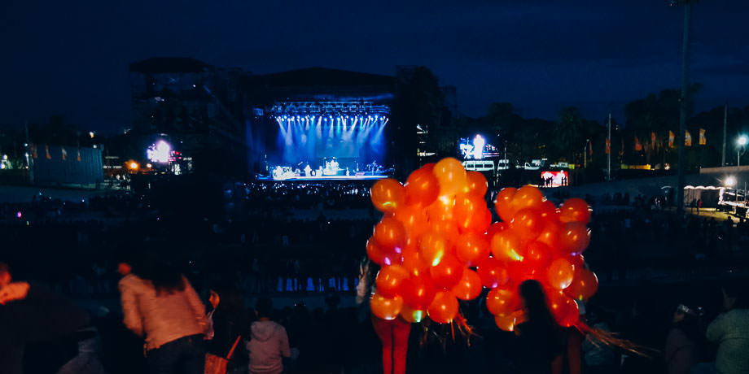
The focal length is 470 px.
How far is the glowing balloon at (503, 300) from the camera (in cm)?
467.2
